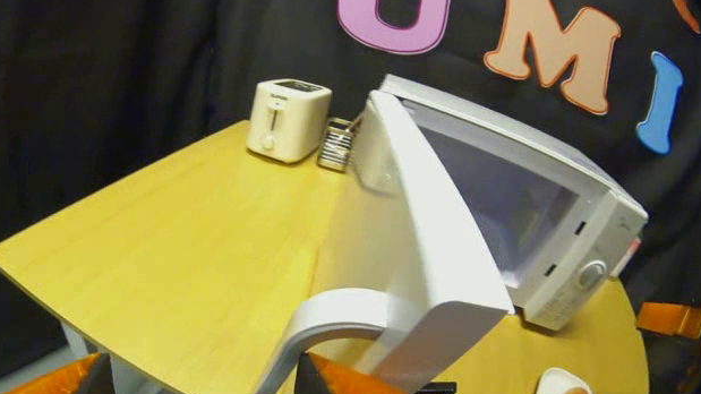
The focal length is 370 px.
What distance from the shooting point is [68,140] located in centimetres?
52.7

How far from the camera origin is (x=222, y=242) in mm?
437

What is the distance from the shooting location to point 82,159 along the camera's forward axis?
22.63 inches

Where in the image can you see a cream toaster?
(287,119)

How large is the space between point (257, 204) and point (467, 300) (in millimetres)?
489

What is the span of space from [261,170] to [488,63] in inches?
23.39

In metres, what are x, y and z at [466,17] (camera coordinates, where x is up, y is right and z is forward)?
(0.451, 0.314, 0.722)

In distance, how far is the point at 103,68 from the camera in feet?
1.79

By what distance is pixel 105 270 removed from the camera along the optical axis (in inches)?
12.35

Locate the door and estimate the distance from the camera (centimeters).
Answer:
(430, 247), 12.6 centimeters

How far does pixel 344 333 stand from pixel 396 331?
0.078 feet

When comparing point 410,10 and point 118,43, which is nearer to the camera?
point 118,43

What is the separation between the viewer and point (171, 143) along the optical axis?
0.89 m

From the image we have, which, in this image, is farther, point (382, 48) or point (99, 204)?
point (382, 48)

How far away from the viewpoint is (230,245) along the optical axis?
17.36 inches

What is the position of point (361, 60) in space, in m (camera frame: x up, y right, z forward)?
(0.372, 0.051, 0.839)

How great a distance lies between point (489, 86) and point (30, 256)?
927mm

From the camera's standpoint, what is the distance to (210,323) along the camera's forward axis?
12.41 inches

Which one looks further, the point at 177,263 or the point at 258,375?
the point at 177,263
